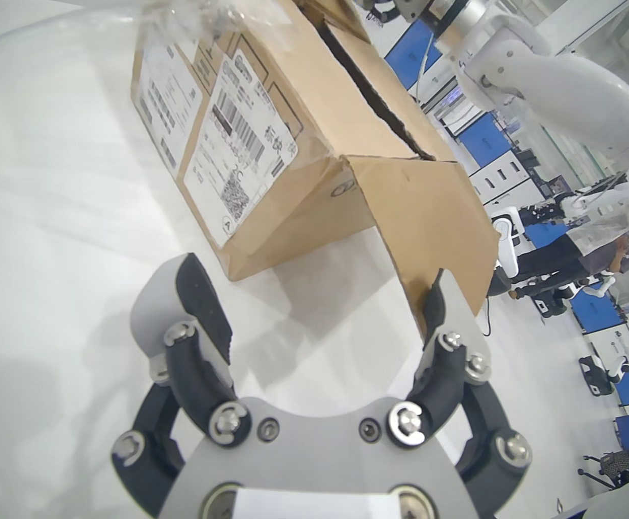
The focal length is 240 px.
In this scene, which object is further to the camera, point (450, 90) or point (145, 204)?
point (450, 90)

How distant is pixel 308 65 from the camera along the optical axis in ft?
0.487

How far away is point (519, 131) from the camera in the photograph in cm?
488.6

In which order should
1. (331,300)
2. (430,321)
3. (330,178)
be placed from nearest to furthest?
1. (430,321)
2. (330,178)
3. (331,300)

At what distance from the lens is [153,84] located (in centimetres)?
20.8

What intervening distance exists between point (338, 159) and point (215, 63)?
11.2cm

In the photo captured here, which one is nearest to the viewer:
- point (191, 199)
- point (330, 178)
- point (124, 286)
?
point (330, 178)

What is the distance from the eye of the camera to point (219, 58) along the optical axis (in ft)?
0.486

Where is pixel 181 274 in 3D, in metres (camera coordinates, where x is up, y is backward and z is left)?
(-0.006, -0.093, 0.051)

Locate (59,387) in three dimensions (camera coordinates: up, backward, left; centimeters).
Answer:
(-7.6, -13.6, 15.2)

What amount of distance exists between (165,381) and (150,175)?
0.216 m

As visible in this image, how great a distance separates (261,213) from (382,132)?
0.107 meters

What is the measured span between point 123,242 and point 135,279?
0.106 ft

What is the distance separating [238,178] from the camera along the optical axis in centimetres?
17.0

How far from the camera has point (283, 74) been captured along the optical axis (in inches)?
4.91

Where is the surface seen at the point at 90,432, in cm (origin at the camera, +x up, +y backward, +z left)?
(-10.2, -13.5, 13.3)

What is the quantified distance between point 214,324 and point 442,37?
41.8 cm

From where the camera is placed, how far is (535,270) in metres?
2.026

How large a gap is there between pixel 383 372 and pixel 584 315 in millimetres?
6475

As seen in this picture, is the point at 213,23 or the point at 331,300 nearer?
the point at 213,23

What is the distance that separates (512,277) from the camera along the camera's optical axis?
2.043 meters

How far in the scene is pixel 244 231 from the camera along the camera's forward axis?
18.6 cm

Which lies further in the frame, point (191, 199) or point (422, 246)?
point (191, 199)
